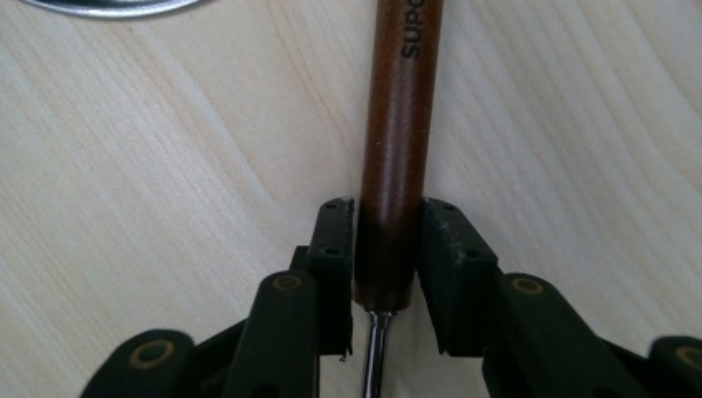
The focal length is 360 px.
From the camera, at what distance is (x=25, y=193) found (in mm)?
112

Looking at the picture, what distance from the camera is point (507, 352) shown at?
63 millimetres

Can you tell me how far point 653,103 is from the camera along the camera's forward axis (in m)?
0.110

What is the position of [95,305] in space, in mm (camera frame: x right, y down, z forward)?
(-83, 34, 116)

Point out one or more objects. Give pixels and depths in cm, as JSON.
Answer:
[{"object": "thin metal shaft", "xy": [375, 355], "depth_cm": 9.4}]

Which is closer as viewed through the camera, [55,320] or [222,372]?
[222,372]

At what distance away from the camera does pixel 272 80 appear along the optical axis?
0.358 feet

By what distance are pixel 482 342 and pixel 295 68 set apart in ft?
0.292

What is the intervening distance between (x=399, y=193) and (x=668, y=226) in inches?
3.73

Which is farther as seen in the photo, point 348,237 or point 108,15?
point 108,15

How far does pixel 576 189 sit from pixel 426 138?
0.061 metres

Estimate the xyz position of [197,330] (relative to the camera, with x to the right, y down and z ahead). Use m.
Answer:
(-0.050, 0.043, 0.117)

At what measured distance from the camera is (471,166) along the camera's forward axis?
0.112m

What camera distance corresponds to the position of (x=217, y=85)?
10.9cm

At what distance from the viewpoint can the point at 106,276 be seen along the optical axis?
0.377 ft

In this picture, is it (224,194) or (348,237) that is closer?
(348,237)

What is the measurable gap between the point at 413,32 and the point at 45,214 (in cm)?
12.3

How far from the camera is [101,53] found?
0.355 ft
